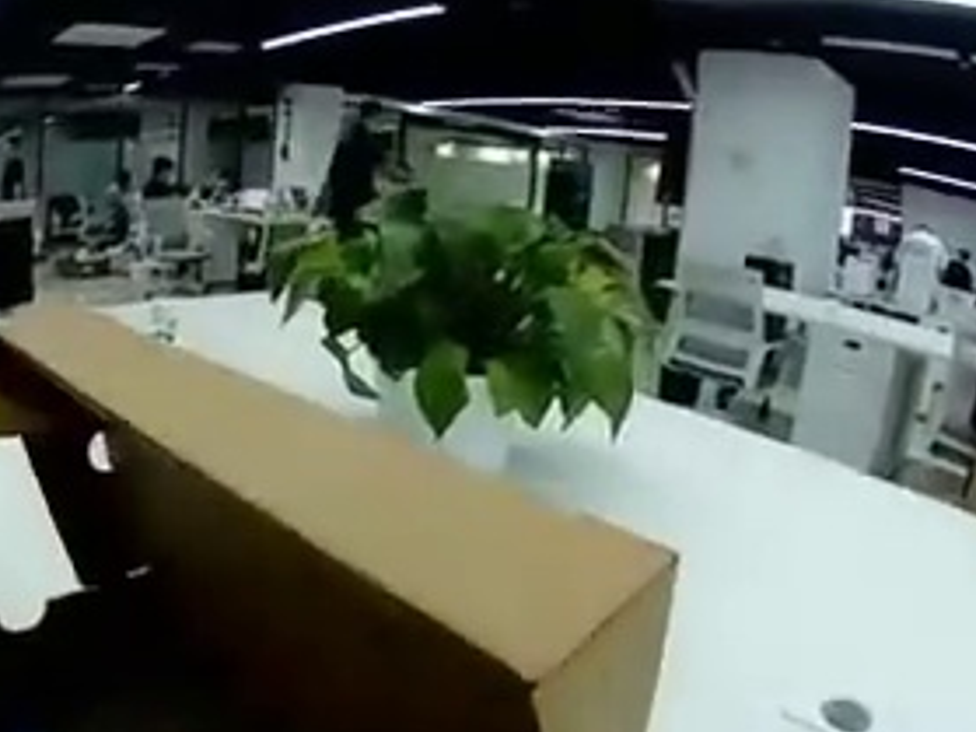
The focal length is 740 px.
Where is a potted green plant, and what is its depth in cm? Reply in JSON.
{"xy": [484, 309], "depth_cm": 63.4}
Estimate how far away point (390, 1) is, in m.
4.849
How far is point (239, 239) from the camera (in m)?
5.707
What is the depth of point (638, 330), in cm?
69.2
